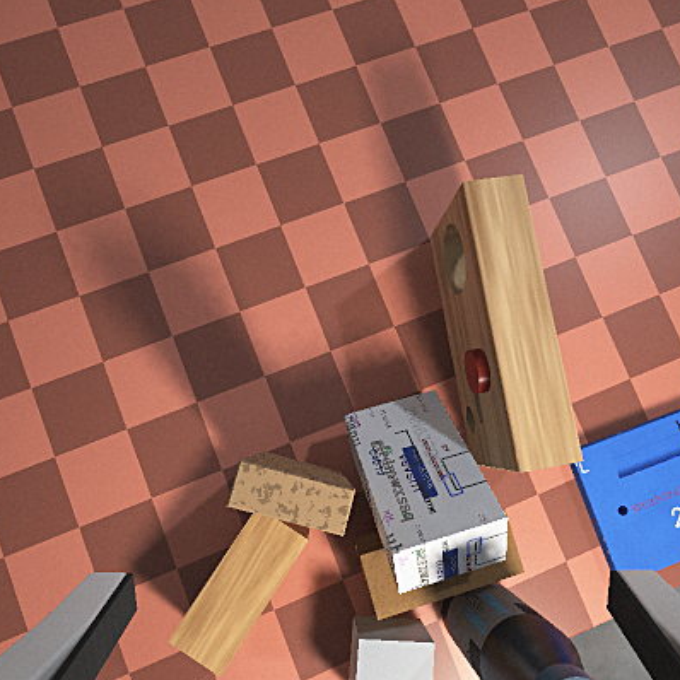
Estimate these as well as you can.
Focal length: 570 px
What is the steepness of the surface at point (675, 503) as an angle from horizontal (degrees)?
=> 0
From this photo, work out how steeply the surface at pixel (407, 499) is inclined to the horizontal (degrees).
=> 45
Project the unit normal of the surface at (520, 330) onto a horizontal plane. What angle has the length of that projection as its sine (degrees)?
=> 0
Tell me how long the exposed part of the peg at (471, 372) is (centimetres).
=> 0.6
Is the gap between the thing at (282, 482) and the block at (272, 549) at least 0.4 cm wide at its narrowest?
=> yes
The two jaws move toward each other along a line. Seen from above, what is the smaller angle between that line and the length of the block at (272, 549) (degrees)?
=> 56
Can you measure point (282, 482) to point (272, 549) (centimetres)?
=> 9.2
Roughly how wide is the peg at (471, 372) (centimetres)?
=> 2.4
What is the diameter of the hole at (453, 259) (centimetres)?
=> 4.2
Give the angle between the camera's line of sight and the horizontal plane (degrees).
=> 80
